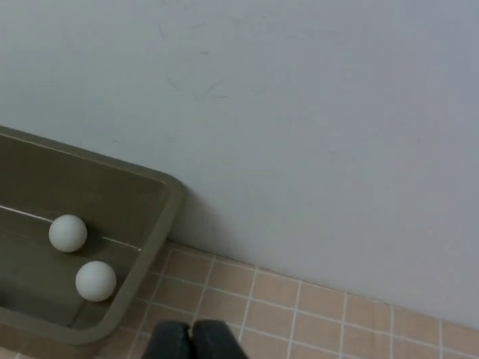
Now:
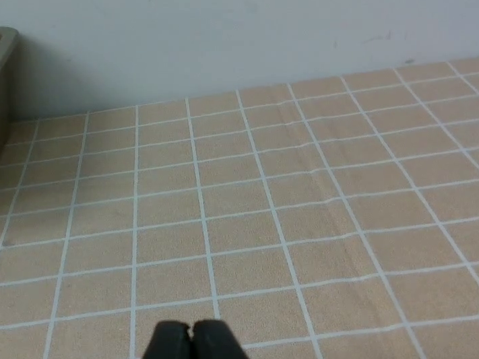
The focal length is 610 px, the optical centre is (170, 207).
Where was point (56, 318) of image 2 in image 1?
out of view
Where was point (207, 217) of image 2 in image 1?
out of view
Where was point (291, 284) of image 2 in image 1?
out of view
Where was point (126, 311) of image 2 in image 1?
out of view
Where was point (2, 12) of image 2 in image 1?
[175, 170]
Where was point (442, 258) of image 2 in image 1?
out of view
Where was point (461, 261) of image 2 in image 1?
out of view
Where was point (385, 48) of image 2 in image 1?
out of view
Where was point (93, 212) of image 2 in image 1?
out of view
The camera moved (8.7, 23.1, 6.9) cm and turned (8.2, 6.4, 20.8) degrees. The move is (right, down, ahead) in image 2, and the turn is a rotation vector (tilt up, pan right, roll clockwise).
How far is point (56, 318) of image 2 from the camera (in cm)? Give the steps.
Match in image 1: out of view, so can't triangulate
Estimated depth ≈ 35.4 cm
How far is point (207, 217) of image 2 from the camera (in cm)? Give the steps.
Match in image 1: out of view, so can't triangulate
Estimated depth ≈ 41.4 cm
